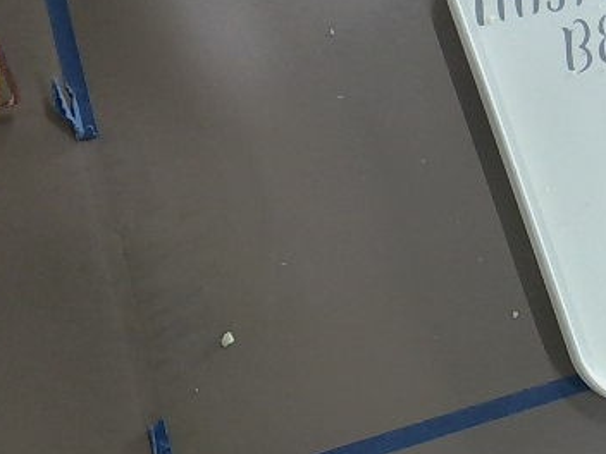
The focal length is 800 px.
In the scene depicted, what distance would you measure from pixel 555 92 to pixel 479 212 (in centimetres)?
8.5

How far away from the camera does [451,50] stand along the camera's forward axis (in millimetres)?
432

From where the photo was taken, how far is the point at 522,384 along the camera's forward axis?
39.7 centimetres

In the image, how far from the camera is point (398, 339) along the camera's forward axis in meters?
0.391

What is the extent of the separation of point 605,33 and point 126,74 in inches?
10.50

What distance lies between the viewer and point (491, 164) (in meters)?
0.421

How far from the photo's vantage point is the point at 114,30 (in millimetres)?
398

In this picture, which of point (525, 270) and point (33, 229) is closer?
point (33, 229)

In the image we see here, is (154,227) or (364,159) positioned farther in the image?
(364,159)

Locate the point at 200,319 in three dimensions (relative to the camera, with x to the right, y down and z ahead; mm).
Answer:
(-48, 43, 375)

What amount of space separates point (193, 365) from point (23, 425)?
77mm

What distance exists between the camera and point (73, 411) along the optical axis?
0.355 m

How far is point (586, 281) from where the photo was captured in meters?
0.415

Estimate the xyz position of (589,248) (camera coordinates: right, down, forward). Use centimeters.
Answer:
(15.3, 1.1, 42.0)

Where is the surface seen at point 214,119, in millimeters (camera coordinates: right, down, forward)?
(-43, -53, 398)

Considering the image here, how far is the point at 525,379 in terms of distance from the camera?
1.306ft

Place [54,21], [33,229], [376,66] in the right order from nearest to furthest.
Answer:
[33,229], [54,21], [376,66]

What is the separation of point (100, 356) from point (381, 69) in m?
0.202

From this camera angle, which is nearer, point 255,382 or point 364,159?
point 255,382

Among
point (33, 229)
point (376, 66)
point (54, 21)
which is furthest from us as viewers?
point (376, 66)

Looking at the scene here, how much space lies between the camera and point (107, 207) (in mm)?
378

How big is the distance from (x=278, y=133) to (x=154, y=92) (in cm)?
6.3

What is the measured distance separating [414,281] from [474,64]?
0.121 metres
